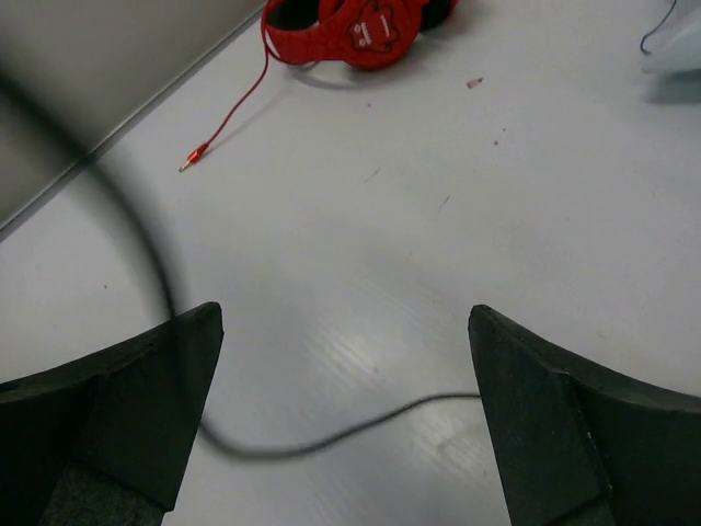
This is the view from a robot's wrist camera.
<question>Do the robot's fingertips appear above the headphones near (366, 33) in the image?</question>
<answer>No</answer>
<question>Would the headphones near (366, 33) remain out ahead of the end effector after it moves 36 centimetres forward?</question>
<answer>No</answer>
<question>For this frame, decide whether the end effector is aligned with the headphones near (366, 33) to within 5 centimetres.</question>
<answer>Yes</answer>
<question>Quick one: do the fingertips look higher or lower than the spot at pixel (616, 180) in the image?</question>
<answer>Lower</answer>
